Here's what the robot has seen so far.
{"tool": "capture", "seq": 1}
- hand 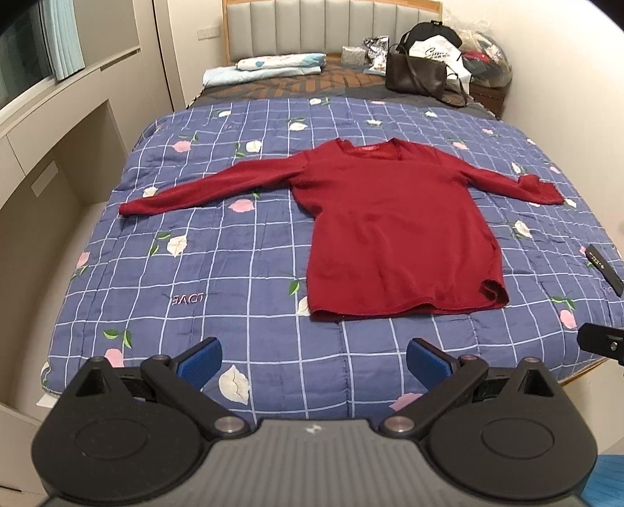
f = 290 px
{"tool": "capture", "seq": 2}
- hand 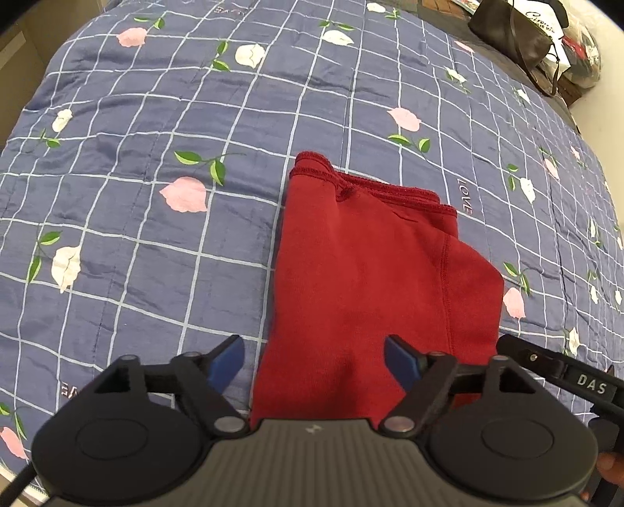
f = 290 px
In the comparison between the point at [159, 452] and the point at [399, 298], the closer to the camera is the point at [159, 452].
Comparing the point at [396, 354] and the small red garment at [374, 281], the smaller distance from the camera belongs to the point at [396, 354].
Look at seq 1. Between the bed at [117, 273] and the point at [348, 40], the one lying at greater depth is the point at [348, 40].
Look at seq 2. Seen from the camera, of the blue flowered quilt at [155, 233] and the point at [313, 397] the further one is the blue flowered quilt at [155, 233].
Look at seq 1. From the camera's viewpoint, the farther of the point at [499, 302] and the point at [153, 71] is the point at [153, 71].
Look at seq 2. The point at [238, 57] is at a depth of 31.8 centimeters.
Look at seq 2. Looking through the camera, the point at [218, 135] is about 29.1 centimeters away.
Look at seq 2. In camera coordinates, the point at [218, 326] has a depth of 24.5 centimeters.
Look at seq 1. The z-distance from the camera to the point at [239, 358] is 36.9 centimeters.
